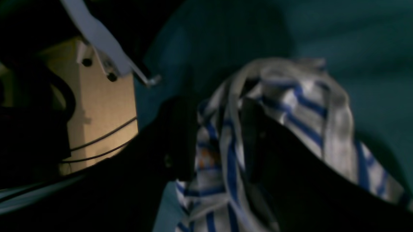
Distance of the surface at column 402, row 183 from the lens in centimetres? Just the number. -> 14.6
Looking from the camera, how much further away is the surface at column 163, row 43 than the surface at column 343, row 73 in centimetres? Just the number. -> 11.0
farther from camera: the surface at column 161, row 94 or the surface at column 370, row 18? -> surface at column 161, row 94
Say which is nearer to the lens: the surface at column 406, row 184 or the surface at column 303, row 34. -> surface at column 406, row 184
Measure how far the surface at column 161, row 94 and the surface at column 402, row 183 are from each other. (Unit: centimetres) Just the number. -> 26.6
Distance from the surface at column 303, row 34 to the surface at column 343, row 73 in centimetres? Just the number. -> 5.2
